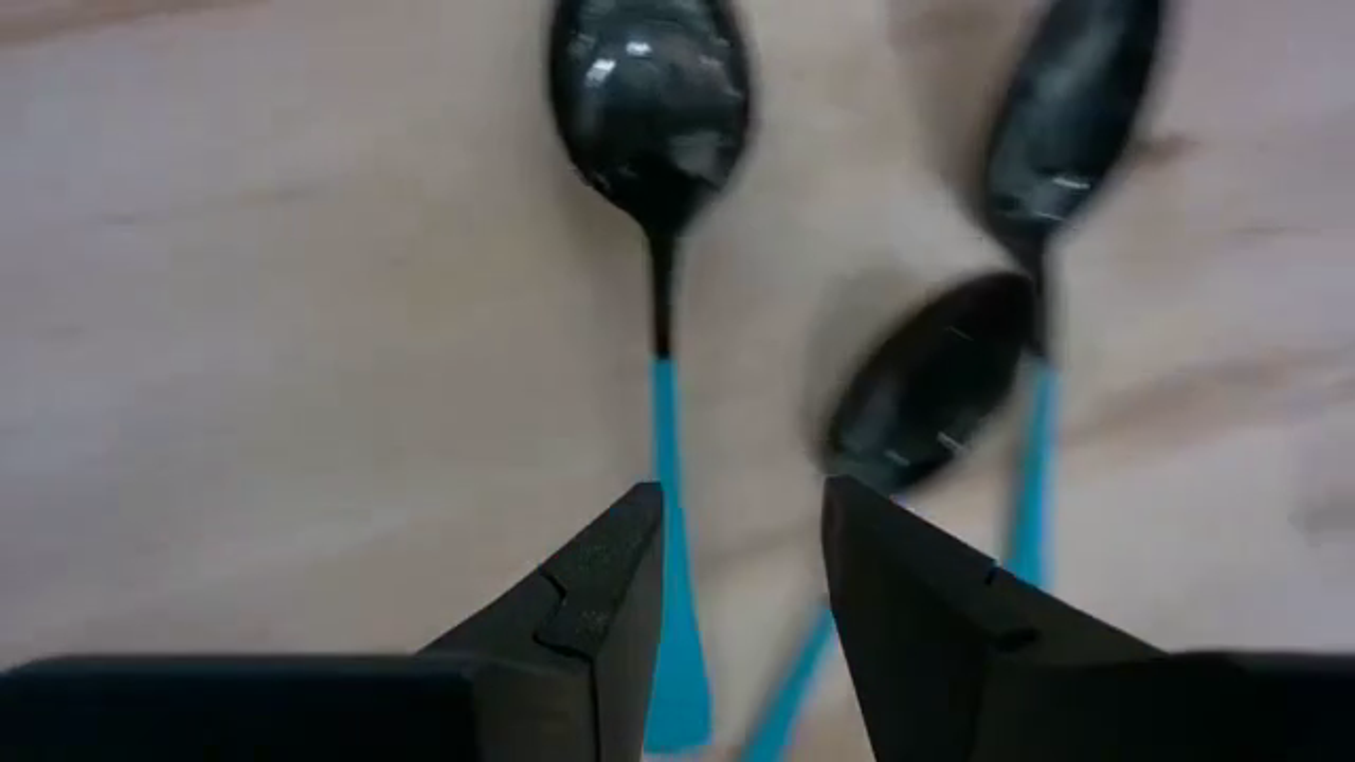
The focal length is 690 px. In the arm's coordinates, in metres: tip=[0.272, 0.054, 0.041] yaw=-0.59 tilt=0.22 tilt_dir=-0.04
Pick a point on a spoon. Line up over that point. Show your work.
Spoon: at (651, 83)
Spot straight below the gripper: (682, 415)
Error right in the image ~ -0.009 m
Error up in the image ~ 0.070 m
Image right, in the arm's axes = (cos(yaw), sin(yaw)) = (cos(-0.59), sin(-0.59)) = (0.831, -0.556)
Image up, in the arm's axes = (-sin(yaw), cos(yaw)) = (0.556, 0.831)
Move = error right * image right + error up * image up = -0.009 * (0.831, -0.556) + 0.070 * (0.556, 0.831) = (0.031, 0.063) m
Target = tip + move = (0.272, 0.054) + (0.031, 0.063) = (0.303, 0.117) m
Distance to move = sqrt(0.031**2 + 0.063**2) = 0.070 m
Lined up to begin with (within 0.02 m)? 0.070 >= 0.02, so no
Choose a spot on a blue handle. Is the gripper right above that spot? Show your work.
Blue handle: at (680, 699)
Spot straight below the gripper: (682, 415)
Error right in the image ~ 0.000 m
Error up in the image ~ -0.078 m
Image right, in the arm's axes = (cos(yaw), sin(yaw)) = (cos(-0.59), sin(-0.59)) = (0.831, -0.556)
Image up, in the arm's axes = (-sin(yaw), cos(yaw)) = (0.556, 0.831)
Move = error right * image right + error up * image up = 0.000 * (0.831, -0.556) + (-0.078) * (0.556, 0.831) = (-0.043, -0.065) m
Target = tip + move = (0.272, 0.054) + (-0.043, -0.065) = (0.229, -0.011) m
Distance to move = sqrt((-0.043)**2 + (-0.065)**2) = 0.078 m
Lined up (within 0.02 m)? 0.078 >= 0.02, so no
